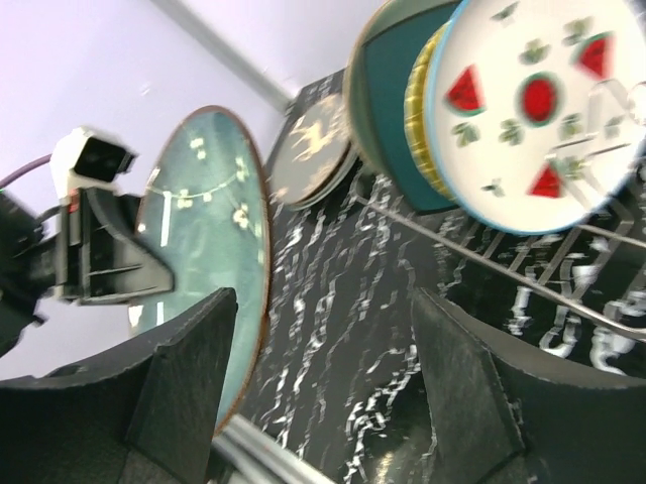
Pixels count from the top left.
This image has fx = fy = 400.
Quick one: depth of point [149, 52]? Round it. Looks like 82 centimeters.
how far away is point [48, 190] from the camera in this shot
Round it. 72 centimeters or so.
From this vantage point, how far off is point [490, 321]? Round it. The depth is 38 centimeters.
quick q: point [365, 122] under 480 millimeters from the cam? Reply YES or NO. YES
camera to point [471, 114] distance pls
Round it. Estimated at 30 centimeters.
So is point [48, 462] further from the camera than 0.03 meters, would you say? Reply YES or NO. YES
